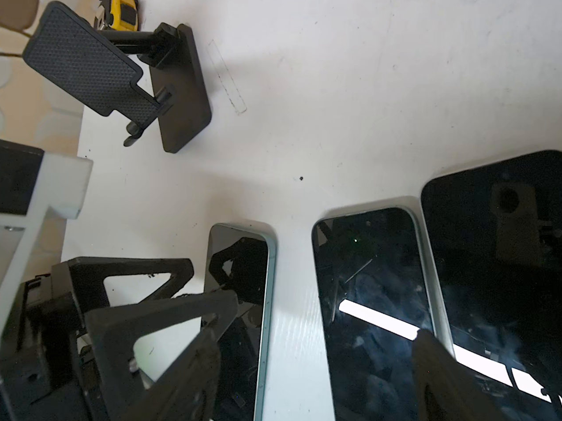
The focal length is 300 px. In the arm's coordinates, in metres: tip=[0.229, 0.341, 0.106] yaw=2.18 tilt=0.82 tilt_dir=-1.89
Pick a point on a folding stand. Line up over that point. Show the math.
Folding stand: at (88, 61)
Going straight down, the gripper lands at: (396, 292)
Gap right in the image ≈ -0.212 m
Gap up in the image ≈ 0.156 m
Image right, in the arm's axes = (cos(yaw), sin(yaw)) = (cos(2.18), sin(2.18)) = (-0.572, 0.820)
Image up, in the arm's axes = (-sin(yaw), cos(yaw)) = (-0.820, -0.572)
Move = gap right × image right + gap up × image up = -0.212 × (-0.572, 0.820) + 0.156 × (-0.820, -0.572) = (-0.007, -0.263) m
Goal = tip + move = (0.229, 0.341) + (-0.007, -0.263) = (0.222, 0.078) m
Length of the move = √((-0.007)² + (-0.263)²) = 0.263 m
Lined up before moving (within 0.02 m)? 0.263 ≥ 0.02, so no
